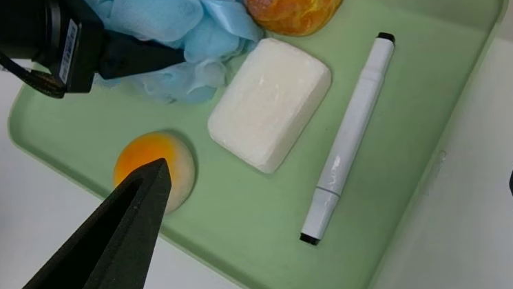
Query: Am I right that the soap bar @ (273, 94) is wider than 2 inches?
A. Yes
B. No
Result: A. Yes
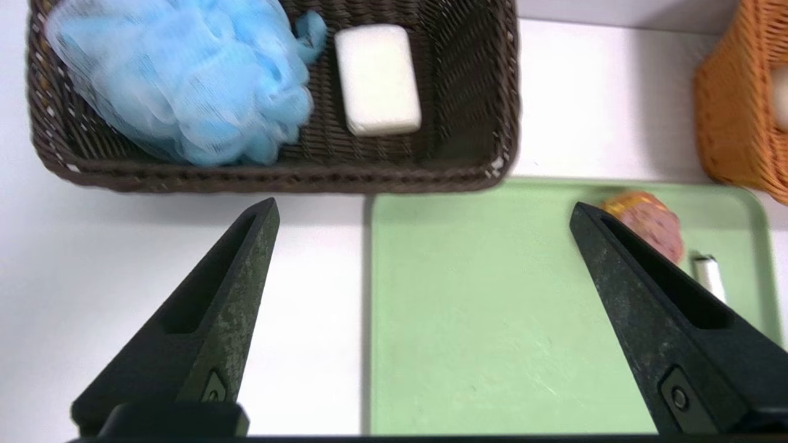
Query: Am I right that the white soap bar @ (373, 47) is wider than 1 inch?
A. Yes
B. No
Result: A. Yes
